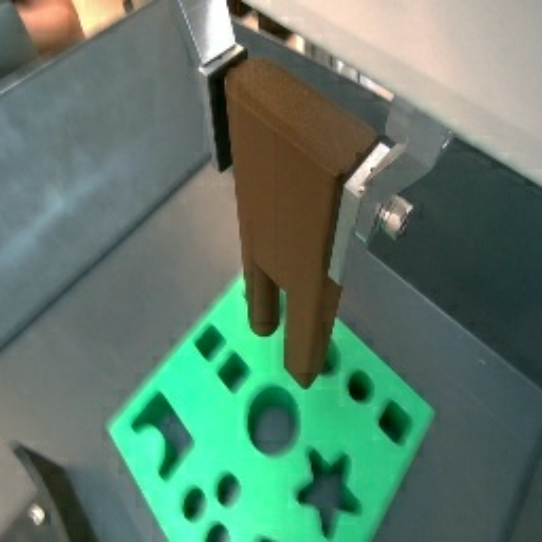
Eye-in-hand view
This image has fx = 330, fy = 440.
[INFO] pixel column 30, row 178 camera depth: 44.7cm
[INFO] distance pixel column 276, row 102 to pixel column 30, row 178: 45.9cm
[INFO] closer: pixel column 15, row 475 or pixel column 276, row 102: pixel column 276, row 102
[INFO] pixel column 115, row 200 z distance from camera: 51.8cm
